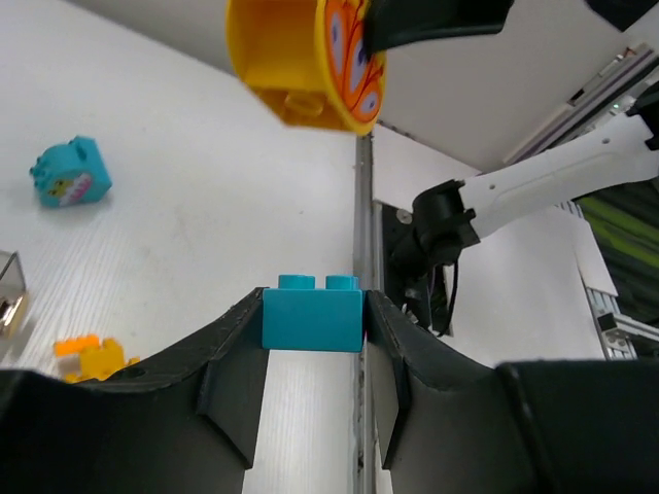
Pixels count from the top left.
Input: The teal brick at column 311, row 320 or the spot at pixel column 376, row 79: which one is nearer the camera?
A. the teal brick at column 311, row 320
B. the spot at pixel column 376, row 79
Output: A
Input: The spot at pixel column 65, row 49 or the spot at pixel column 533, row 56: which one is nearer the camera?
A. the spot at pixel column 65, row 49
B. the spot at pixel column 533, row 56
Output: A
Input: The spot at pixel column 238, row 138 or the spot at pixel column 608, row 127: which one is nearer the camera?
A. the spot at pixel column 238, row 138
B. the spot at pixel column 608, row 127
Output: B
